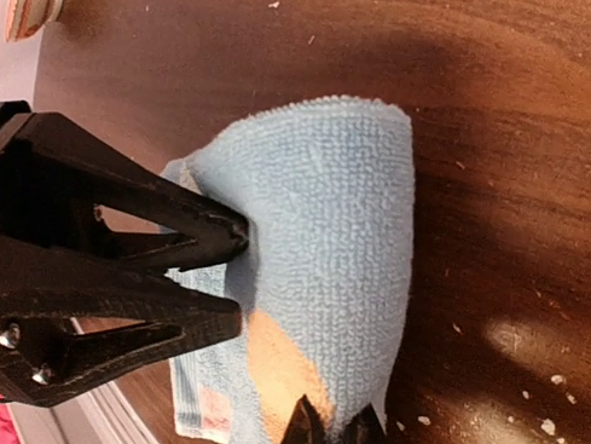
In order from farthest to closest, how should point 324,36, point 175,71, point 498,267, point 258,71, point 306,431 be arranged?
1. point 175,71
2. point 258,71
3. point 324,36
4. point 498,267
5. point 306,431

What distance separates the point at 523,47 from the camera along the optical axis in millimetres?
86

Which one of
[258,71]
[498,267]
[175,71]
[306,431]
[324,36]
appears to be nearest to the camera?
[306,431]

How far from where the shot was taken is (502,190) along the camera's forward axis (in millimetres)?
96

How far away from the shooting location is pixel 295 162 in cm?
8.5

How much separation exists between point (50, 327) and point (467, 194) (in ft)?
0.41

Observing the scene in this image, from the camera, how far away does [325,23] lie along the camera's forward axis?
12.9 centimetres

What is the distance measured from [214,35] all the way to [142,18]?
9.1 cm

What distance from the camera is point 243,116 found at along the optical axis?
0.16 metres

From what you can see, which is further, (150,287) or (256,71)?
(256,71)

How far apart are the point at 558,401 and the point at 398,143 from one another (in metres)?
0.08

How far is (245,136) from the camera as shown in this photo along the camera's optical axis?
98 millimetres

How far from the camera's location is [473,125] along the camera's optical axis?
9.9 cm

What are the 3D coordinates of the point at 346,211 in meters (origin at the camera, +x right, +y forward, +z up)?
(0.010, 0.080, 0.002)

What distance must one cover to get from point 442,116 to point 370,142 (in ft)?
0.13

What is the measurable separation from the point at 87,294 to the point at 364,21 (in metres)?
0.11

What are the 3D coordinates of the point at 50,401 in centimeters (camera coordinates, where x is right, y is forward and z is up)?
(-7.9, 10.7, -5.7)

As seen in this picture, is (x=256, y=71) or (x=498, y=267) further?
(x=256, y=71)

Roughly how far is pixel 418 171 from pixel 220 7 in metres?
0.12

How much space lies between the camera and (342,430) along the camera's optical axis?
7.7cm

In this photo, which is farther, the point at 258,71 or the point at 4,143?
the point at 258,71

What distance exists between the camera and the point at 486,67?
3.70 inches

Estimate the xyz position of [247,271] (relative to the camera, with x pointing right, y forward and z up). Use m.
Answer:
(-0.014, 0.121, -0.015)
